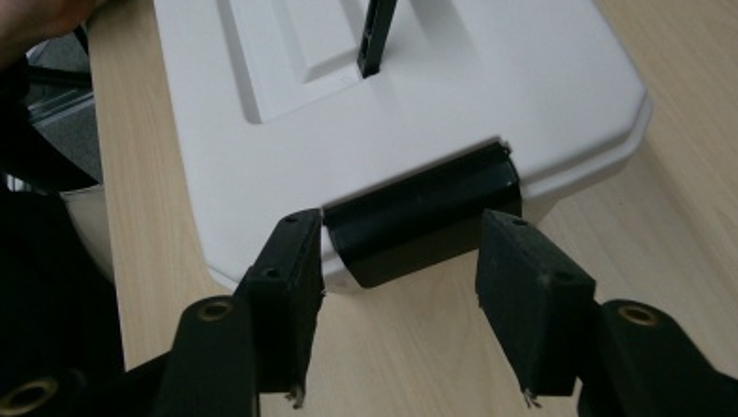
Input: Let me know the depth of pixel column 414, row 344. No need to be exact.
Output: 11 in.
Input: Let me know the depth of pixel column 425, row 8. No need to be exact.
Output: 7 in.
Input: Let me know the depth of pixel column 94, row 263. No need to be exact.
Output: 17 in.
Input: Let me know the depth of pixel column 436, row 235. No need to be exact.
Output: 6 in.
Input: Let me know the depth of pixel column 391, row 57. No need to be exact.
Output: 6 in.
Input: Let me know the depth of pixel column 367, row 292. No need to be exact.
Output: 11 in.
